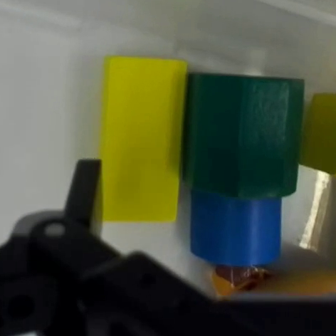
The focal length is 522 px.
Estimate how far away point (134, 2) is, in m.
0.201
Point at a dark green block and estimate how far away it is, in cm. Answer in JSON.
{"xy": [247, 136], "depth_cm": 17.5}
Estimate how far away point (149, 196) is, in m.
0.192
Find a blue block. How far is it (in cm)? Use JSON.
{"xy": [236, 228], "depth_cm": 19.2}
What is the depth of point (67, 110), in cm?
20.0
